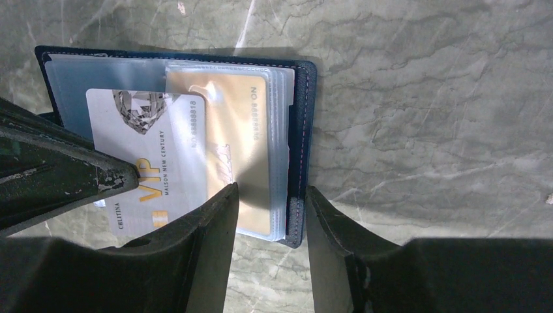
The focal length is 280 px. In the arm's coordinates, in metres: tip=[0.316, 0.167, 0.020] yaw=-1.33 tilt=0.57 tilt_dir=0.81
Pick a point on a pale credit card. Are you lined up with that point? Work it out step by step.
Pale credit card: pixel (149, 124)
Where the gripper would land: (270, 190)
Offset right in the picture: about -0.058 m
Offset up in the picture: about 0.035 m
Picture right, in the arm's axes = (cos(yaw), sin(yaw)) = (cos(-1.33), sin(-1.33)) = (0.238, -0.971)
Picture up, in the arm's axes = (-sin(yaw), cos(yaw)) = (0.971, 0.238)
Move = offset right * picture right + offset up * picture up = -0.058 * (0.238, -0.971) + 0.035 * (0.971, 0.238) = (0.020, 0.065) m
New position = tip + move = (0.316, 0.167) + (0.020, 0.065) = (0.336, 0.232) m
Length of the move = sqrt(0.020^2 + 0.065^2) = 0.068 m
Lined up (within 0.02 m)? 0.068 >= 0.02, so no
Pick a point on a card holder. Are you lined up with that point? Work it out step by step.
Card holder: pixel (302, 107)
Where the gripper would land: (270, 190)
Offset right in the picture: about 0.015 m
Offset up in the picture: about 0.045 m
Picture right, in the arm's axes = (cos(yaw), sin(yaw)) = (cos(-1.33), sin(-1.33)) = (0.238, -0.971)
Picture up, in the arm's axes = (-sin(yaw), cos(yaw)) = (0.971, 0.238)
Move = offset right * picture right + offset up * picture up = 0.015 * (0.238, -0.971) + 0.045 * (0.971, 0.238) = (0.047, -0.004) m
New position = tip + move = (0.316, 0.167) + (0.047, -0.004) = (0.363, 0.163) m
Length of the move = sqrt(0.047^2 + (-0.004)^2) = 0.047 m
Lined up (within 0.02 m)? 0.047 >= 0.02, so no
